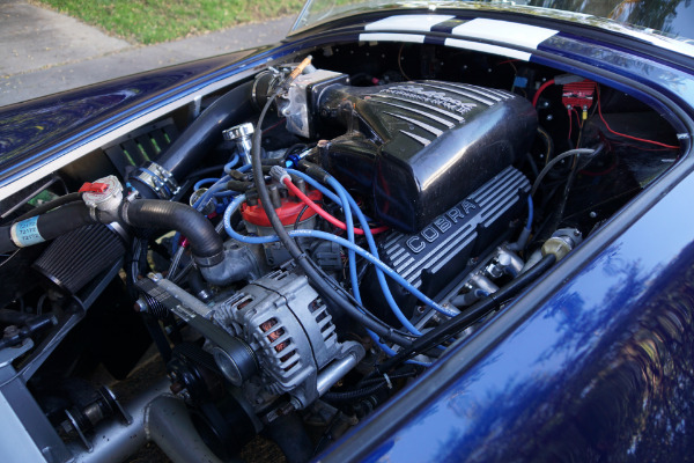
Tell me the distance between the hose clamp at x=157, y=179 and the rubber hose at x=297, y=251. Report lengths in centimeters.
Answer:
I'd say 35.6 cm.
